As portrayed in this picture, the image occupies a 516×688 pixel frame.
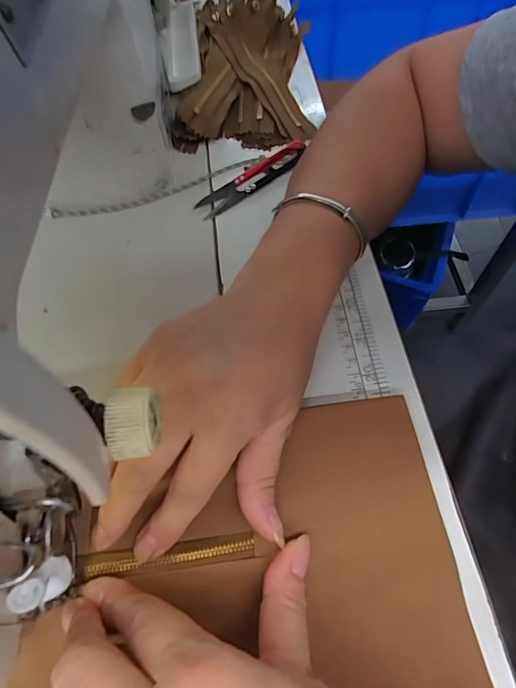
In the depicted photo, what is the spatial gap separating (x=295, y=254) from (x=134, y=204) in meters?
0.17

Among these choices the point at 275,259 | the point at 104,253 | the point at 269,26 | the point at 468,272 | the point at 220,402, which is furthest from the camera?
the point at 468,272

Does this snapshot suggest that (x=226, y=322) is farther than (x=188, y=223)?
No

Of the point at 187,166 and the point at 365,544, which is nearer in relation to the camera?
the point at 365,544

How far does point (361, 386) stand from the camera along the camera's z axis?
0.26m

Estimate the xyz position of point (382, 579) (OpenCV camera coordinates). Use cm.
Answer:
(6.0, 11.2, 21.0)

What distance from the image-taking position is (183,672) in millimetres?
149

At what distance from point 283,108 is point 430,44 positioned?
132mm

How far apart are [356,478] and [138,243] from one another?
22.3 cm

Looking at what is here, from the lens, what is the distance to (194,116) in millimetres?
365

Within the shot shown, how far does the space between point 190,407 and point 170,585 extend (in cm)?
9.2

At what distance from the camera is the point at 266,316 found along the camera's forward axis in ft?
0.72

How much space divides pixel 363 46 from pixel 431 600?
2.524 ft

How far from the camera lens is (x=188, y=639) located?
6.39 inches

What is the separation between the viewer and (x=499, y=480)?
1.186ft

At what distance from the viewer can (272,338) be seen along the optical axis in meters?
0.21

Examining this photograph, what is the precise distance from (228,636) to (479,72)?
33.8cm

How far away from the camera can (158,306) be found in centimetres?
31.0

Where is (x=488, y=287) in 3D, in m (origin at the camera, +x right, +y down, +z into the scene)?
(0.510, -0.125, 0.949)

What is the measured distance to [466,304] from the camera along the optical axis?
99.8cm

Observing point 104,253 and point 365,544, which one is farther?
point 104,253

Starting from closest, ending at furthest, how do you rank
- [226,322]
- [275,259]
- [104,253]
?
1. [226,322]
2. [275,259]
3. [104,253]

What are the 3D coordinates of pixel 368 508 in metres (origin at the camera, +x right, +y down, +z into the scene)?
(0.056, 0.084, 0.223)
